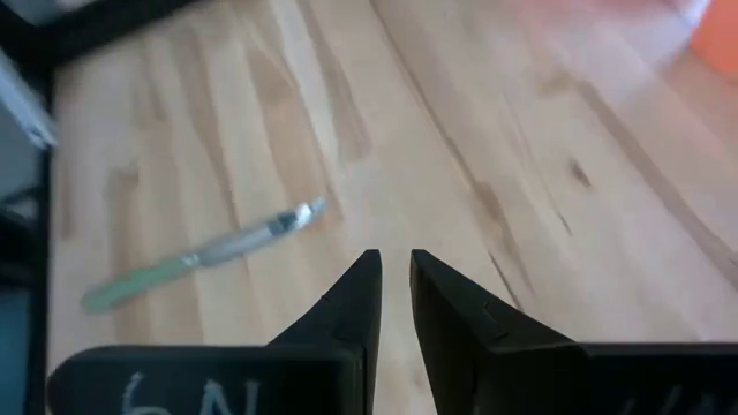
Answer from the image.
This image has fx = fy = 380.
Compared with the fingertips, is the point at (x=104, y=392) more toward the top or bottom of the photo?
Bottom.

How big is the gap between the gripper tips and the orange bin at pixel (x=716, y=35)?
About 31.2 cm.

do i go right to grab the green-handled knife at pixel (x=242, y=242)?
No.

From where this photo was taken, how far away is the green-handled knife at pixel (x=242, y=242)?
About 30.9 cm.

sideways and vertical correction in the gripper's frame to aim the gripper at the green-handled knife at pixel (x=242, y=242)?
11.2 cm left, then 8.0 cm down.

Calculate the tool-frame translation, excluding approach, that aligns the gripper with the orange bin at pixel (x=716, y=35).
23.4 cm right, then 7.6 cm up.

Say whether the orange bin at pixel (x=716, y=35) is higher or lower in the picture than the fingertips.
Higher.

